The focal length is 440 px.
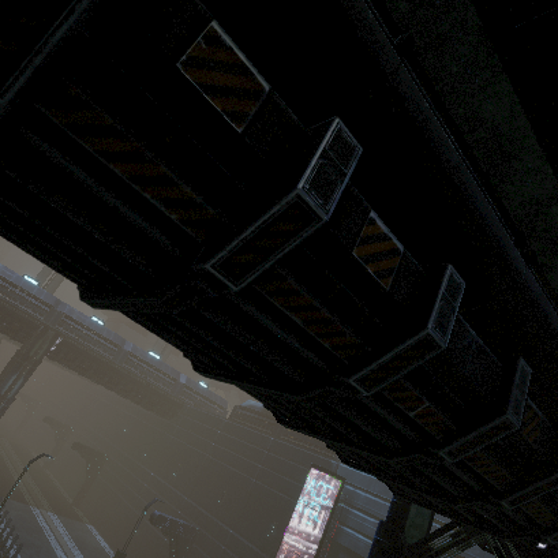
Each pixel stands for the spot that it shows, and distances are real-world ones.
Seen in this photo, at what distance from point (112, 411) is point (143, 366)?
600 inches

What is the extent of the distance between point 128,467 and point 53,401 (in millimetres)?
29887

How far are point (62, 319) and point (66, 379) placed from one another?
1473 inches

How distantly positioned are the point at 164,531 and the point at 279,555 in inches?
317

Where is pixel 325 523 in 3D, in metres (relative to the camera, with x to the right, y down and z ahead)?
(2.51, 13.05, 23.44)

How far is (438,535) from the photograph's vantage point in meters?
6.94

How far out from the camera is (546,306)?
3719 millimetres

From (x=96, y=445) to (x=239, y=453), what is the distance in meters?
22.9

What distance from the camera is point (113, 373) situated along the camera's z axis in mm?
36046

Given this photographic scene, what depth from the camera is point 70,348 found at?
34.0 meters

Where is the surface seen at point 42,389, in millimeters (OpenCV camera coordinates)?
(-37258, 17521, 70317)

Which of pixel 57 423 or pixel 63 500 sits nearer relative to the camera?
pixel 63 500

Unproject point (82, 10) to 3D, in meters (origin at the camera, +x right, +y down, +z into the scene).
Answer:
(-0.72, -0.99, 1.61)

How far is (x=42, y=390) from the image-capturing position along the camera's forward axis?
69.9 metres

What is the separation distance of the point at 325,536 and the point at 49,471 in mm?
40726

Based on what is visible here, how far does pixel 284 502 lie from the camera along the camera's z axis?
85.3 ft

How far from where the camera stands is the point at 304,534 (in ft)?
79.2

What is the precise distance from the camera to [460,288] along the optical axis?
305 centimetres

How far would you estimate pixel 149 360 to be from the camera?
123ft
